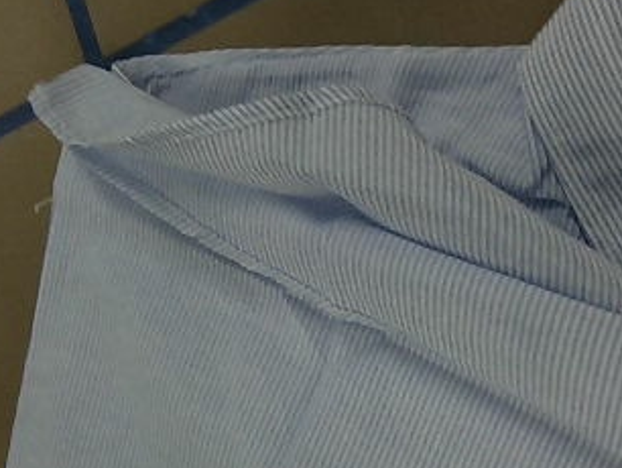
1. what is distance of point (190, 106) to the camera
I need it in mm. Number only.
382
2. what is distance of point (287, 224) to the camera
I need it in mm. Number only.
342
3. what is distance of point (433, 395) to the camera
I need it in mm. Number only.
336
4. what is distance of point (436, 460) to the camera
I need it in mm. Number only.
336
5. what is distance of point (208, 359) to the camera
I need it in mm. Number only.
381
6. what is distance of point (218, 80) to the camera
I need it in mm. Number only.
376
